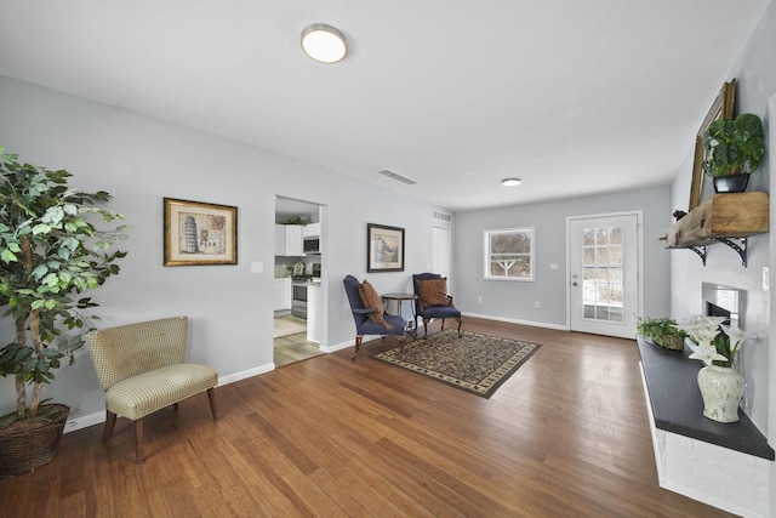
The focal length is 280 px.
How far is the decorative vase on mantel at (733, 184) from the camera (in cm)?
143.1
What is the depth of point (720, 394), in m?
1.517
